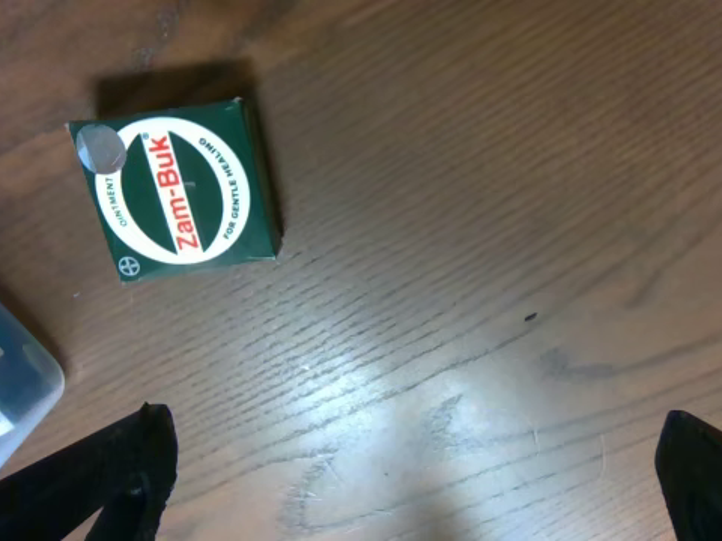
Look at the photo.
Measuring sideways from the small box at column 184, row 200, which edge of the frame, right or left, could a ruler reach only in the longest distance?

right

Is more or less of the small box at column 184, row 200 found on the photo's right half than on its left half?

less

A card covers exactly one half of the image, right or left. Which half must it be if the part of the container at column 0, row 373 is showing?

right

